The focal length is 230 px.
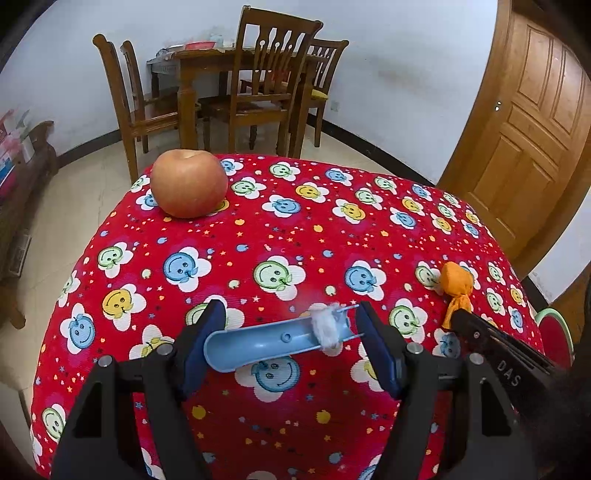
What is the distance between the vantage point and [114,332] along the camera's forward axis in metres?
0.114

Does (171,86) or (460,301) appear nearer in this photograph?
(460,301)

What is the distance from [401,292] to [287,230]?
0.117m

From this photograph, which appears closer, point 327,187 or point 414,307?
point 414,307

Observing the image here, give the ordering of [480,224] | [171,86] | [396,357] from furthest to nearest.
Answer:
1. [171,86]
2. [480,224]
3. [396,357]

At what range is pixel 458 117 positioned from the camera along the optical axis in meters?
1.027

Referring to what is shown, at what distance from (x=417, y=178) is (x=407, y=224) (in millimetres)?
1555

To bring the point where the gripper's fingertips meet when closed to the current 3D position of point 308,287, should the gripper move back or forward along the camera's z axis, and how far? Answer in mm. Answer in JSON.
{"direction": "forward", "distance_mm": 39}

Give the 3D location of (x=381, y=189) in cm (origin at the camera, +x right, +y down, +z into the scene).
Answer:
(12.1, -7.5, 28.9)

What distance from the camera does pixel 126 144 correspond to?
0.820 metres

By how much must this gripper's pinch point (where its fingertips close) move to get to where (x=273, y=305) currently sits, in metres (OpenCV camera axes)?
(-0.013, 0.008, 0.025)

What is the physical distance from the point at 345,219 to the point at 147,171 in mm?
264

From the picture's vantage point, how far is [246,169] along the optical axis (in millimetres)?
274

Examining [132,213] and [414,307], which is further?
[132,213]

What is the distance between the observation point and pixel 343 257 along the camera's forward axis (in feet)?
0.642

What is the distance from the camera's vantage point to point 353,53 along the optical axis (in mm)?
1348

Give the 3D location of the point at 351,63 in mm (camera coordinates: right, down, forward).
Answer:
(494, -1518, 1418)

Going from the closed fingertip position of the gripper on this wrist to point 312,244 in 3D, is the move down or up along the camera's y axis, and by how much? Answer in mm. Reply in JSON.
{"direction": "up", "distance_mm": 35}

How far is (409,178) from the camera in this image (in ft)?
5.040

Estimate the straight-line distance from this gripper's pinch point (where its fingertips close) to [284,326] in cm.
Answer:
2.6

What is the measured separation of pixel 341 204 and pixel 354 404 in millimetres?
200

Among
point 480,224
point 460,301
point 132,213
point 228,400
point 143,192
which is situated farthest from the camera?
point 480,224

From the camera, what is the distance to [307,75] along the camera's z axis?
1.030 meters

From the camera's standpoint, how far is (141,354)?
0.111 metres

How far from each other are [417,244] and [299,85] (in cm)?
128.8

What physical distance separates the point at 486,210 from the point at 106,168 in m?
2.933

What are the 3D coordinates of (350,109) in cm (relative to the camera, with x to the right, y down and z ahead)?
(49.9, -116.9, 167.4)
